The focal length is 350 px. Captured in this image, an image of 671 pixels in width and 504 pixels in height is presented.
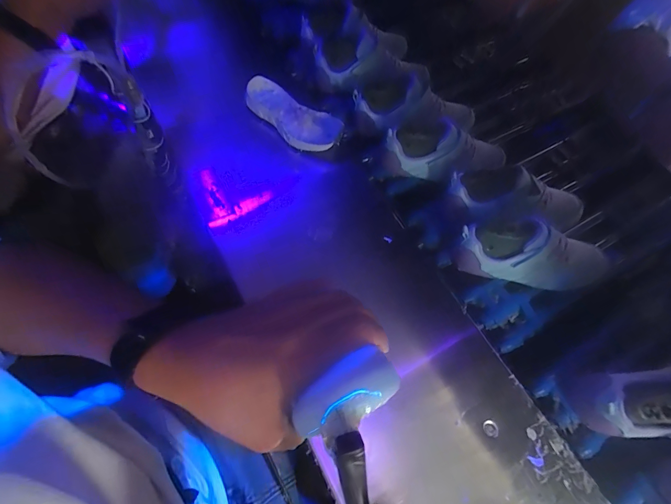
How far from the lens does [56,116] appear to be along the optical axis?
22.70 inches

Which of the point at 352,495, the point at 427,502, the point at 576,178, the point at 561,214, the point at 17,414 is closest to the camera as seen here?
the point at 352,495

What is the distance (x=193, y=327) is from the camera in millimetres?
236

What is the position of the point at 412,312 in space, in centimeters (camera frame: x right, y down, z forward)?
(13.1, 10.2, 58.4)

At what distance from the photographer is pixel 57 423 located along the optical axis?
280 mm

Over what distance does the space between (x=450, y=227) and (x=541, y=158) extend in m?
0.254

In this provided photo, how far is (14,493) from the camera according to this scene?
20.7 centimetres

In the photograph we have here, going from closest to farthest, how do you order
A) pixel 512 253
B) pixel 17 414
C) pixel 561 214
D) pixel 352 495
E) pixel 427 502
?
pixel 352 495
pixel 17 414
pixel 427 502
pixel 512 253
pixel 561 214

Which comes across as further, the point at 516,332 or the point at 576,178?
the point at 576,178

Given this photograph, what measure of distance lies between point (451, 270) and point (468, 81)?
45.1cm

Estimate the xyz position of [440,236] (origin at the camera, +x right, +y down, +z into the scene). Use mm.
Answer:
(160, -24, 526)

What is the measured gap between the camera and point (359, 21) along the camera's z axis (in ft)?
2.000

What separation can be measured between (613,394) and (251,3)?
964mm

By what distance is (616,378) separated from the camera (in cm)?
40.2

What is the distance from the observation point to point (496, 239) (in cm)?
44.3

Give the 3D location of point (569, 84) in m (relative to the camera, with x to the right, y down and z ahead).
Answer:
(0.471, -0.337, 0.696)

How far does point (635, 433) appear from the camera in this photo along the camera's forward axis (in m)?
0.381

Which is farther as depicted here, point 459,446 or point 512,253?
point 512,253

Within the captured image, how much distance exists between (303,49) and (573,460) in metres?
0.718

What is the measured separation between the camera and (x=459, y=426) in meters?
0.380

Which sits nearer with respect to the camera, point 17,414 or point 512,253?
point 17,414

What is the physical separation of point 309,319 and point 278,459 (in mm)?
323

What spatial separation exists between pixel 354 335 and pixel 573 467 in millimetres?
325
